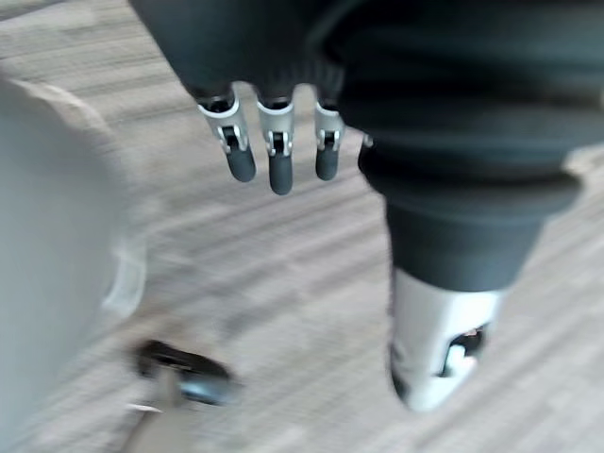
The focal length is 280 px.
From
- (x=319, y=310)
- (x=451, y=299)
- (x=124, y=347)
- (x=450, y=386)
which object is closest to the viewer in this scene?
(x=451, y=299)

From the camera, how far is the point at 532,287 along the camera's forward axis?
0.929m

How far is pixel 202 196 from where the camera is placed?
1.958 feet

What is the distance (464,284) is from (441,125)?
0.075 metres

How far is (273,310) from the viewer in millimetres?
630

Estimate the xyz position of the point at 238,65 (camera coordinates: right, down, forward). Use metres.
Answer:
(-0.017, -0.040, 0.067)

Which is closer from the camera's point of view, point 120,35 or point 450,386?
point 450,386

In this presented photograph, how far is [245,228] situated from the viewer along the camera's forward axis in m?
0.623

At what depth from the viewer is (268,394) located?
0.612 metres

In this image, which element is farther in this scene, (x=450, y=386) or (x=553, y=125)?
(x=450, y=386)

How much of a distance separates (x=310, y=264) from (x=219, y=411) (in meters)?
0.353

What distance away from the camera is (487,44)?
2.57 inches

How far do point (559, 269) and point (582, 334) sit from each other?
0.840 feet

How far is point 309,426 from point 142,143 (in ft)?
2.275

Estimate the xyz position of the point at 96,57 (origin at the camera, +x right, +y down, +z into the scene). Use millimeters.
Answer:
(-416, -344, 554)

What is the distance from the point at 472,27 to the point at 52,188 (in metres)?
0.165

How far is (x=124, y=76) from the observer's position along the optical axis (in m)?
0.567

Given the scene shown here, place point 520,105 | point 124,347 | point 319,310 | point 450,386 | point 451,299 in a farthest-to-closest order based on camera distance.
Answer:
point 319,310
point 124,347
point 450,386
point 451,299
point 520,105

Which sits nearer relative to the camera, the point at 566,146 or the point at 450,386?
the point at 566,146

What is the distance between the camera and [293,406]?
628 millimetres

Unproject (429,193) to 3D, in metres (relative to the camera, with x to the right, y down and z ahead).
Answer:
(0.030, -0.010, 0.072)

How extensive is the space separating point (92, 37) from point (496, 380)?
4.287ft

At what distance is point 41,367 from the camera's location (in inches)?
5.10
